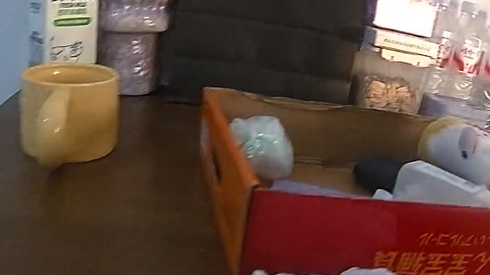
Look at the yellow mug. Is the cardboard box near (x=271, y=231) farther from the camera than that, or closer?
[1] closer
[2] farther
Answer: 1
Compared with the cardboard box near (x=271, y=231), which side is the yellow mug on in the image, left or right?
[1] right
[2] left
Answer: 2
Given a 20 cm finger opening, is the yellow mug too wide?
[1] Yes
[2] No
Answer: 2
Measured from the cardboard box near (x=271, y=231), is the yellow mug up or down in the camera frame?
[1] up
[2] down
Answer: 1
